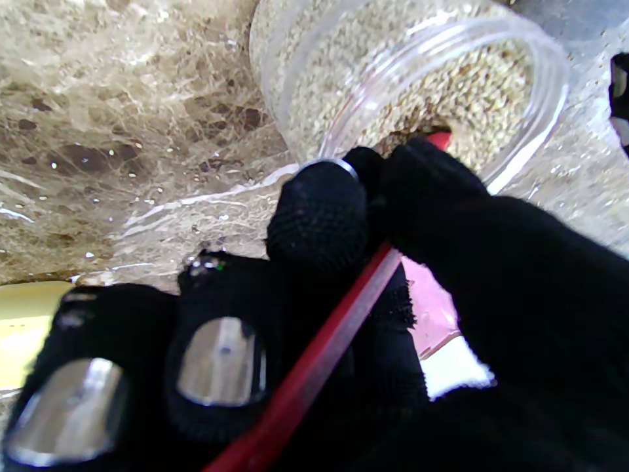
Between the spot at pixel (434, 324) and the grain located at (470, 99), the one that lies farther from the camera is the spot at pixel (434, 324).
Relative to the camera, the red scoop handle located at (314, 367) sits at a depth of 2.8 inches.
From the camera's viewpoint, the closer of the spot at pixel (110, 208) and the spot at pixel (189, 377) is the spot at pixel (189, 377).
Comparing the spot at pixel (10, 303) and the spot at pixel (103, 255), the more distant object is the spot at pixel (103, 255).
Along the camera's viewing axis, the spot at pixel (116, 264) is 9.0 inches out.
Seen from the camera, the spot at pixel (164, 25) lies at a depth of 5.4 inches.
